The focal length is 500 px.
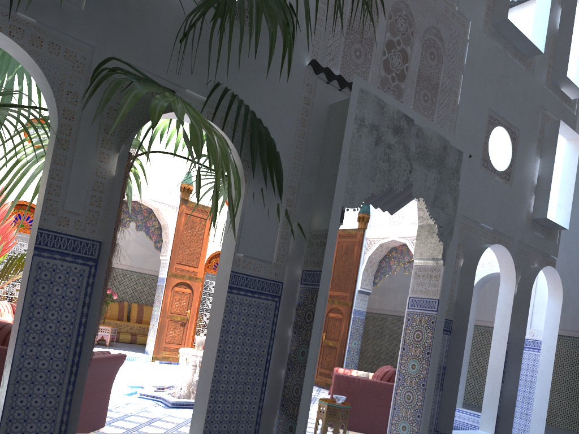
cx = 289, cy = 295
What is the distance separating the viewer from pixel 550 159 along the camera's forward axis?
4.83 metres

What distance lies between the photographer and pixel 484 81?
4244mm

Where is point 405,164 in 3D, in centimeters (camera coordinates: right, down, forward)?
(76, -87, 327)

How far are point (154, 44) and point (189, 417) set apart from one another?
292 centimetres

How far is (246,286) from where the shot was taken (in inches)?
115

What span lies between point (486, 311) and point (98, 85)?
7522 millimetres

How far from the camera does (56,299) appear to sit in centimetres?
229

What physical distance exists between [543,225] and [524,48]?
1679mm

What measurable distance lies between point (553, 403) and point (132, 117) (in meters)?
7.07

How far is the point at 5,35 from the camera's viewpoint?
211 centimetres

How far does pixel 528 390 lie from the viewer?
5256 mm

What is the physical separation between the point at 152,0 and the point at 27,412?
2.08 metres

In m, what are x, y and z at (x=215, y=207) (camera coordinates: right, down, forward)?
(-0.32, -0.38, 2.15)

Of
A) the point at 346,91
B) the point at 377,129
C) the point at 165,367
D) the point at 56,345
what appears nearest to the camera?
the point at 56,345

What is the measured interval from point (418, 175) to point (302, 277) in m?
1.07

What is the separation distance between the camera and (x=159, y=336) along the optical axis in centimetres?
742

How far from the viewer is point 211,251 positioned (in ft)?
26.0

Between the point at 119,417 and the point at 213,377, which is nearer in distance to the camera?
the point at 213,377

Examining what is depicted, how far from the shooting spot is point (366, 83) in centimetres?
301

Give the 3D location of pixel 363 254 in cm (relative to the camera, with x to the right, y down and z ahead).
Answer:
(112, -63, 752)

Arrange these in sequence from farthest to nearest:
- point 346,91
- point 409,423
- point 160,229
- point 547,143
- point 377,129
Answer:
point 160,229, point 547,143, point 409,423, point 346,91, point 377,129

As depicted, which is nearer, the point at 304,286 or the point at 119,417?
the point at 304,286

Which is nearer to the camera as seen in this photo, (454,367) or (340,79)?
(340,79)
